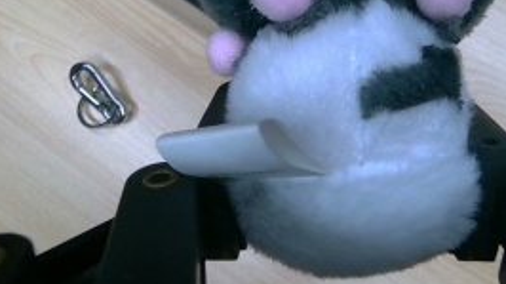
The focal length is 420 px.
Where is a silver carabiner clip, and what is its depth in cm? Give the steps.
Pixel: (90, 86)
Edge pixels: (94, 68), (104, 124)
Span in the image = √((104 − 94)² + (124 − 68)²) = 57 px
Actual span ≈ 4.0 cm
Depth = focal length × actual span / span in the image = 420 × 4.0 / 57 = 29.5 cm
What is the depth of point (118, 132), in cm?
28.3
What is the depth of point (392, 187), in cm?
6.0
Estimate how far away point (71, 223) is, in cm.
28.1
